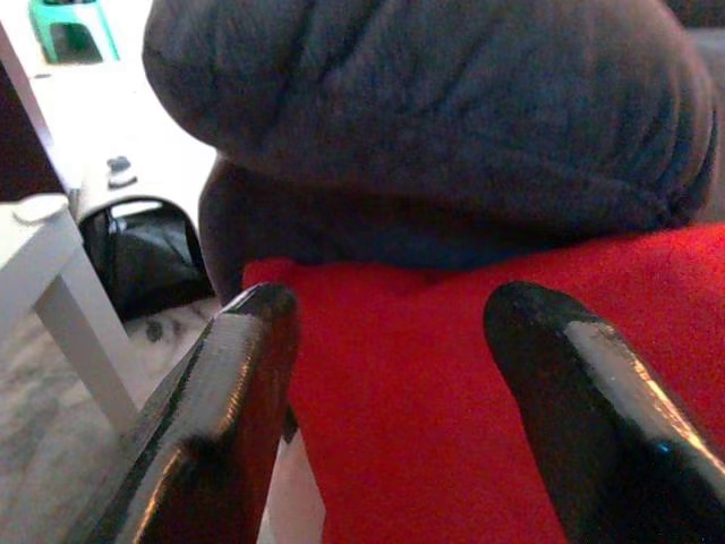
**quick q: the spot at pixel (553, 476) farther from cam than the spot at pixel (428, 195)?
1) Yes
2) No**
2)

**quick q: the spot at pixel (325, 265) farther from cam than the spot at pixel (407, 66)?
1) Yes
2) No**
1)

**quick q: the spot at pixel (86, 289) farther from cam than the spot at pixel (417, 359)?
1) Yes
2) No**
1)

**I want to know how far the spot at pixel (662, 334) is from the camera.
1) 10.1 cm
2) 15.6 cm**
2)

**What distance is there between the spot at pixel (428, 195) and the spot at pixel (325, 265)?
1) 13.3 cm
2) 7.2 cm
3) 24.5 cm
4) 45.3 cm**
2)

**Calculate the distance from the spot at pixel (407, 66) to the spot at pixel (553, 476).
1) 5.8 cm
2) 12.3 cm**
2)

